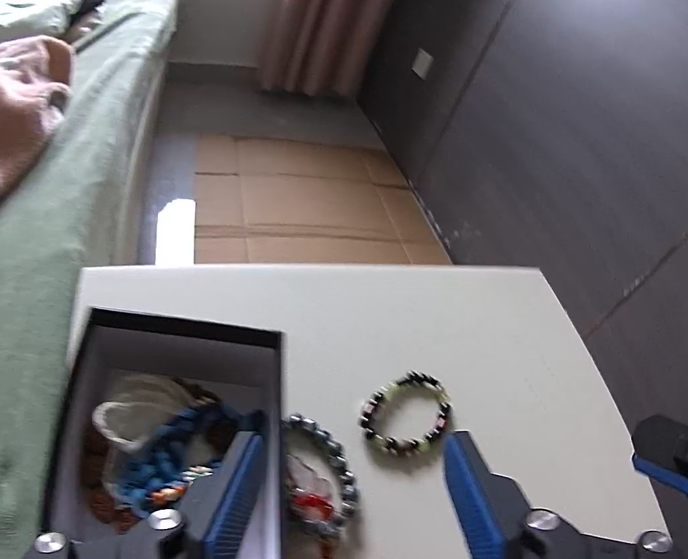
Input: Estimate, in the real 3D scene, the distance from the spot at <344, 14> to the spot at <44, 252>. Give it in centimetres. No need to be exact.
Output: 145 cm
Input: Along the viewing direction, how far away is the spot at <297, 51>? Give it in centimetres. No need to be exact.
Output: 137 cm
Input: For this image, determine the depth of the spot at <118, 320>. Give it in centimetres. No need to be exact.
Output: 18 cm
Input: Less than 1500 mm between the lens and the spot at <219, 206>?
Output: yes
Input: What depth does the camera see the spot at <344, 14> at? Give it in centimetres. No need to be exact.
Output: 131 cm
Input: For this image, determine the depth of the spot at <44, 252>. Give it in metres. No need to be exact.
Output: 0.26 m
